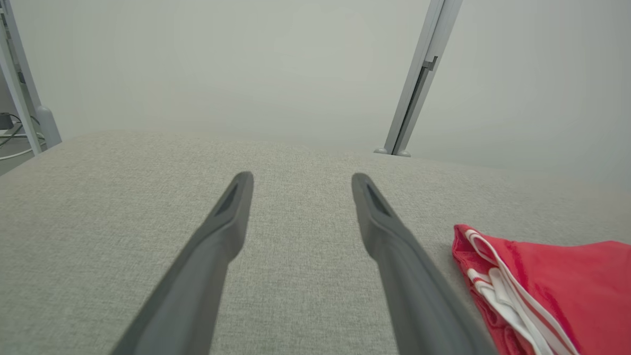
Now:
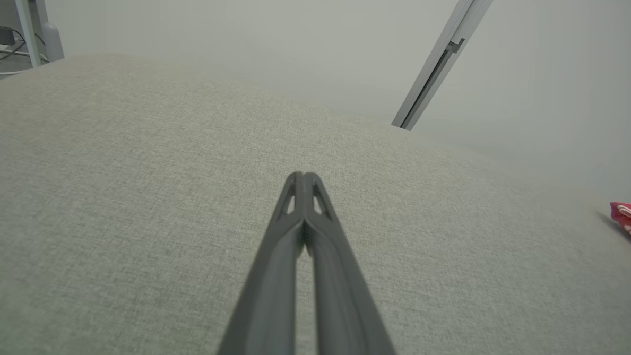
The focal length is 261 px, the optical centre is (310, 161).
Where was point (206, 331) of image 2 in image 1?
out of view
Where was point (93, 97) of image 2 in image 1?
[81, 187]
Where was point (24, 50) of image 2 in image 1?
[22, 132]
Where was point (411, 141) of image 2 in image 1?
[401, 170]
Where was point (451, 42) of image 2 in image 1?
[425, 61]
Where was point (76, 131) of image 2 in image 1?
[65, 228]
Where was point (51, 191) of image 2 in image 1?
[43, 300]
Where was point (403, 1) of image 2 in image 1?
[371, 32]
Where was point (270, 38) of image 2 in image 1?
[252, 86]
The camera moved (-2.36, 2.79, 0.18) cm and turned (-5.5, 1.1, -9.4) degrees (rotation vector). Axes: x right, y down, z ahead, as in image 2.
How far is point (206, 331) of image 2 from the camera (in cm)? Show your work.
Same point in image 1: out of view, so can't triangulate
Depth ≈ 13.7 cm
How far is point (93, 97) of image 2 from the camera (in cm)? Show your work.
Same point in image 1: (81, 187)
Lens distortion: too large to triangulate
Depth ≈ 26.7 cm
